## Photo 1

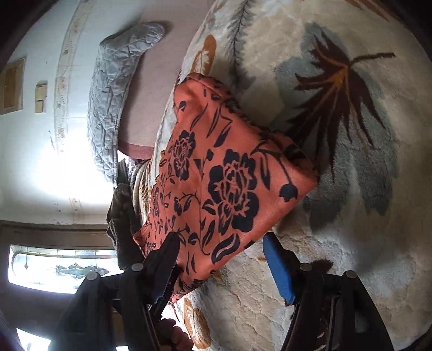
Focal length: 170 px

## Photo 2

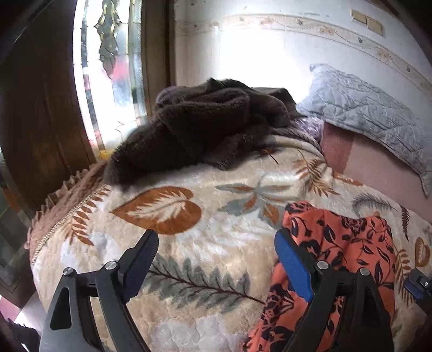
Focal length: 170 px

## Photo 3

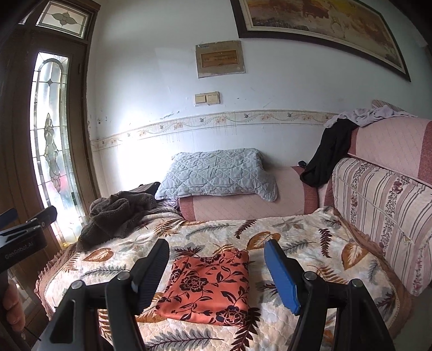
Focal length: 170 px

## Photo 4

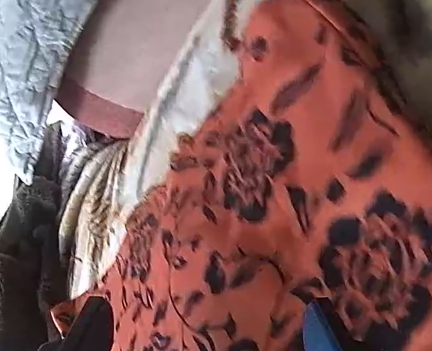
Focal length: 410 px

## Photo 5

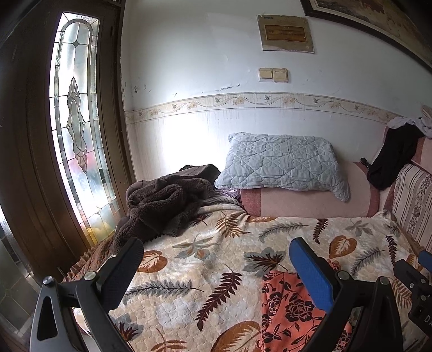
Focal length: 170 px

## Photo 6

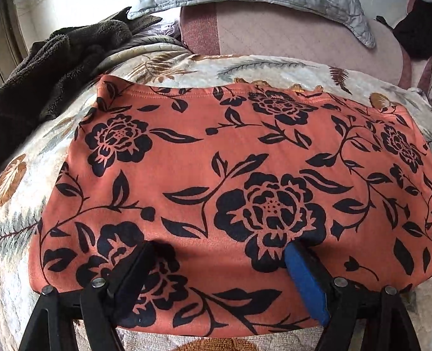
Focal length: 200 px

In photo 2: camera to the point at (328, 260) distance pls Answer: 154 mm.
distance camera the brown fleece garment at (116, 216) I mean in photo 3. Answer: 786 mm.
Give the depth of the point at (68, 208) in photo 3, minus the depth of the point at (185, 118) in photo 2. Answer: 636 mm.
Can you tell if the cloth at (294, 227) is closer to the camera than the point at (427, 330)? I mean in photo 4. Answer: No.
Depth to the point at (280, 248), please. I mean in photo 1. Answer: 94 mm.
